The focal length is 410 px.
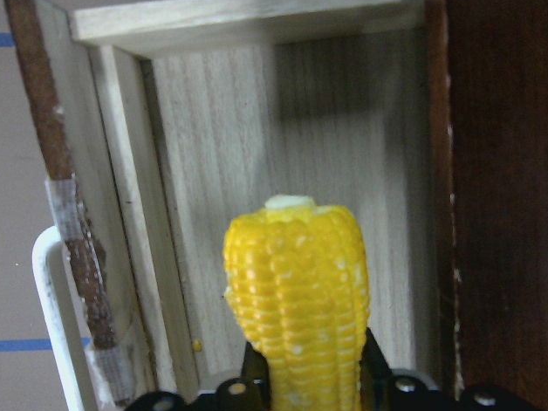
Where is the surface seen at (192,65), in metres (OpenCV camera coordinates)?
(-0.040, -0.069, 0.202)

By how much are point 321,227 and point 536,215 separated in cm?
7.2

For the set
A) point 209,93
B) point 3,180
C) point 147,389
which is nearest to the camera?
point 147,389

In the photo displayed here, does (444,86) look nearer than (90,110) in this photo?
Yes

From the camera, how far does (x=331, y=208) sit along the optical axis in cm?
13.4

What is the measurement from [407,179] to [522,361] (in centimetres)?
10.3

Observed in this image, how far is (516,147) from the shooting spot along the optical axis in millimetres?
126

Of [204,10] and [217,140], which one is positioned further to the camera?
[217,140]

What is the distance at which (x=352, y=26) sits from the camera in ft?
0.60

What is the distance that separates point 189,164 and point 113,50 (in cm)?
7.0

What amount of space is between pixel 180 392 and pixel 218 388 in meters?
0.10

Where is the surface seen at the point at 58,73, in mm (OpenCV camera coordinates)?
(-70, -43, 133)

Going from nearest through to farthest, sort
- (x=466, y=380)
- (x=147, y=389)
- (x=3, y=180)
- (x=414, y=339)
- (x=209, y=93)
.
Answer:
(x=466, y=380)
(x=147, y=389)
(x=209, y=93)
(x=414, y=339)
(x=3, y=180)

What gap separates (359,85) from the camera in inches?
8.14

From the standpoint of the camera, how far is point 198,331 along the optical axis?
0.779 ft

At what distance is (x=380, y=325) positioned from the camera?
0.789ft

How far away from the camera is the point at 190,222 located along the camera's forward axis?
0.731ft

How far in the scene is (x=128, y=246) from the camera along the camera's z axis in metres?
0.18

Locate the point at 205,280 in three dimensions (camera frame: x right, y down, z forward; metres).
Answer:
(-0.039, 0.042, 0.231)

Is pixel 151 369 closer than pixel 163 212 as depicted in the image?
Yes

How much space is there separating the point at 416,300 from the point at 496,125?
13.8 centimetres

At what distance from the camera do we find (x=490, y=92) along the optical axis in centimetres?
12.2

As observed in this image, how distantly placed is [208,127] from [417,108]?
0.11 m
